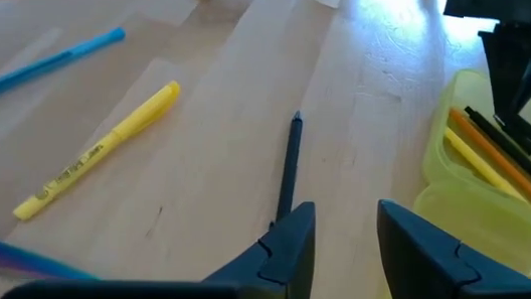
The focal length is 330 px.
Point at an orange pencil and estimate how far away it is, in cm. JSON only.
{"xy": [529, 188], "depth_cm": 29.8}
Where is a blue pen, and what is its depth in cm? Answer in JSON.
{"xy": [2, 84], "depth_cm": 24.5}
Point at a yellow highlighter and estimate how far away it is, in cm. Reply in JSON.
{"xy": [158, 104], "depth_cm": 25.7}
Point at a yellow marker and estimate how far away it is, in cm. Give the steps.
Location: (460, 145)
Endpoints: (445, 133), (514, 196)
Apparent span = √((514 - 445)² + (196 - 133)²) = 93 px
True span ≈ 8.1 cm
Depth = focal length × true span / apparent span = 330 × 8.1 / 93 = 28.7 cm
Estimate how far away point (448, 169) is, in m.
0.29
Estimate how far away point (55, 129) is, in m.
0.24
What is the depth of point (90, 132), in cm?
24.4
